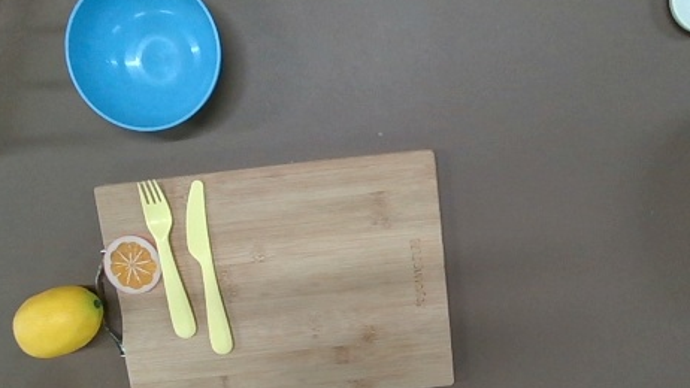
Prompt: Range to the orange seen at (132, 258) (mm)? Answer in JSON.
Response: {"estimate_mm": 565}

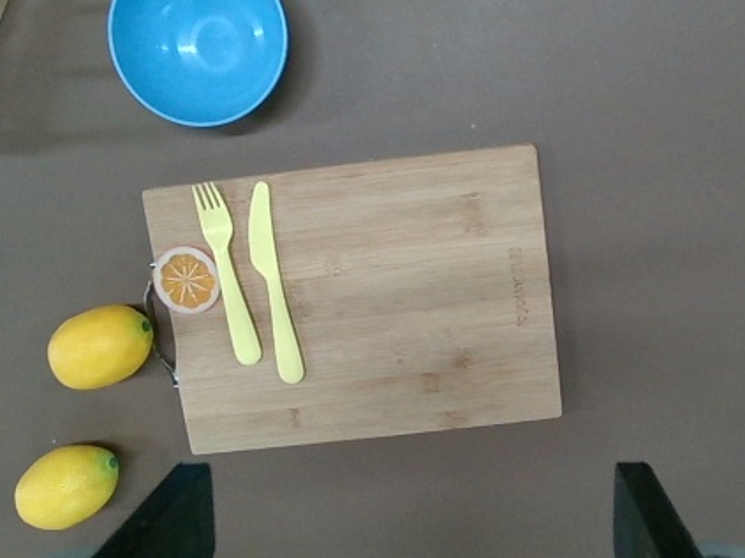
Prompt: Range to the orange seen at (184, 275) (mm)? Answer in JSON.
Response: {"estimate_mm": 574}

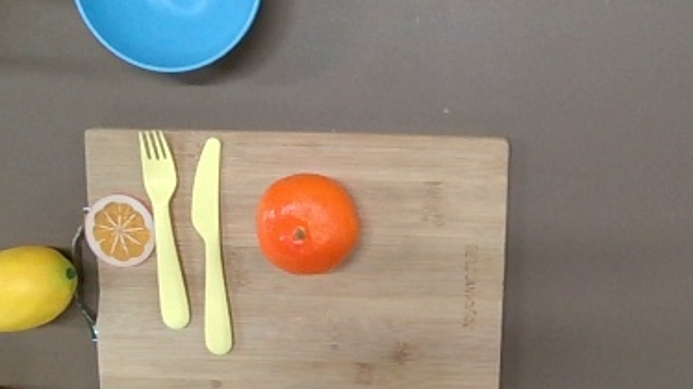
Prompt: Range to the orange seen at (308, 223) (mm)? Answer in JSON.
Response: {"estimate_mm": 509}

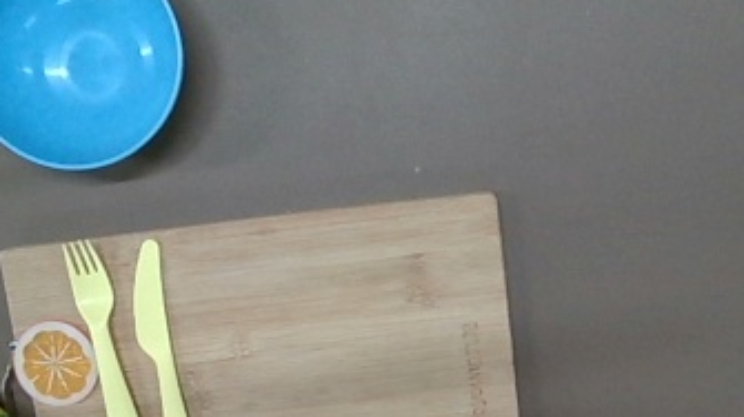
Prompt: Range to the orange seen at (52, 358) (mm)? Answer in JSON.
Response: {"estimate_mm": 573}

